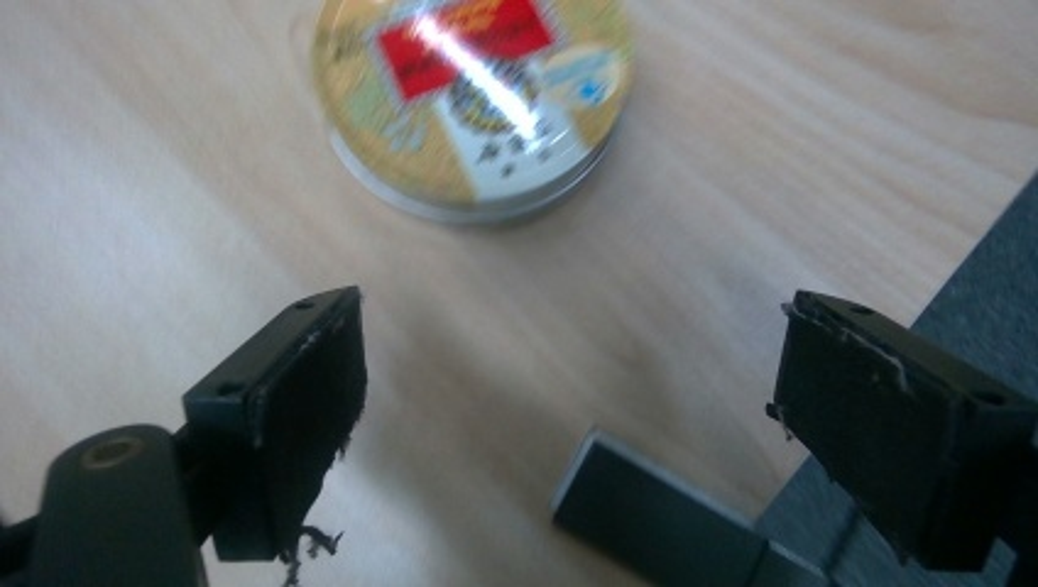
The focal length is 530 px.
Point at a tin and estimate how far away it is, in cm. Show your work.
Position in the image: (473, 99)
Endpoints: (324, 111), (620, 111)
Size in the image = 620 − 324 = 296 px
Actual size ≈ 6.3 cm
Depth = focal length × actual size / size in the image = 530 × 6.3 / 296 = 11.3 cm
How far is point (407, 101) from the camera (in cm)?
11.2
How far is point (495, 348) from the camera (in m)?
0.128
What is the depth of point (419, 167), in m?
0.109
